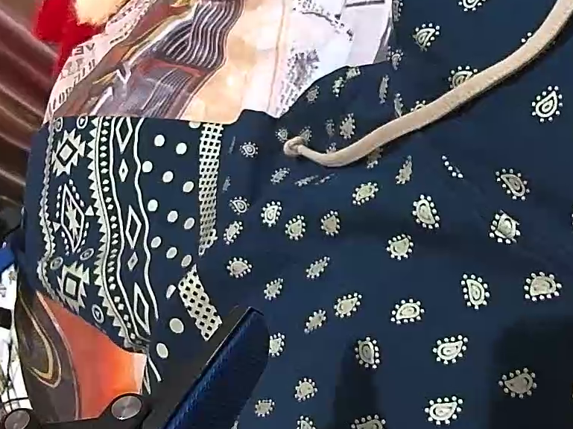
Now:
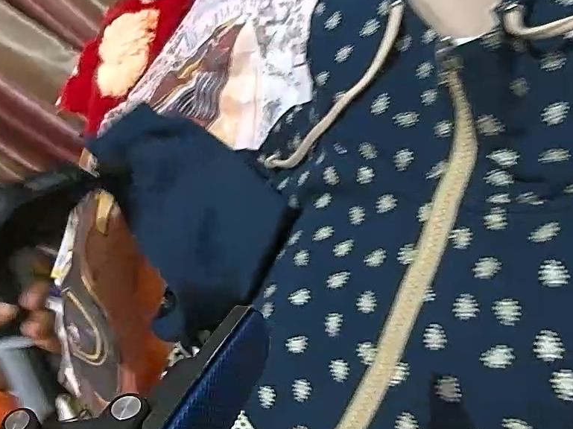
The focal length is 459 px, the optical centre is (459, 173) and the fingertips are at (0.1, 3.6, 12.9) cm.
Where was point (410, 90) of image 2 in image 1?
out of view
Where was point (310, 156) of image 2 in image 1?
[379, 159]
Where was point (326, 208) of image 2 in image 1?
[411, 268]
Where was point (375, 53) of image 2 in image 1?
[549, 9]
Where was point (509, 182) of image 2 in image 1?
out of view
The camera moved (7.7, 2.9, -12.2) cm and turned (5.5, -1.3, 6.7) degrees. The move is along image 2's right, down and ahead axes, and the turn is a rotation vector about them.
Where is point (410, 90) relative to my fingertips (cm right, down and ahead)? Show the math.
Same point in image 1: out of view, so can't triangulate
Estimated depth ≈ 26.8 cm
Right of the camera ≈ -2.9 cm
Down from the camera ≈ -5.0 cm
Offset = (right, down, depth) − fingertips = (-2.9, -5.0, 26.8) − (0.1, 3.6, 12.9) = (-3.0, -8.6, 13.9) cm
Between the fingers? no
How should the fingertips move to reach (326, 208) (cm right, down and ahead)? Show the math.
Same point in image 1: (411, 268)
Lens distortion: small
Without the rotation = (411, 268) rotated by (-5.5, 1.3, -6.7) degrees = (435, 319)
Shift in y = 319 − 208 = 111 px
Pixels from centre = 319 − 173 = 146 px
Depth = (focal length × move down − pixels from centre × move ahead) ÷ shift = (459 × 2.9 − 146 × (-12.2)) ÷ 111 = (1331.1 − (-1781.2)) ÷ 111 = 3112.3 ÷ 111 = 28.0 cm
Right of the camera ≈ -8.4 cm
Down from the camera ≈ 2.2 cm
Offset = (right, down, depth) − fingertips = (-8.4, 2.2, 28.0) − (0.1, 3.6, 12.9) = (-8.5, -1.4, 15.1) cm
Between the fingers? no
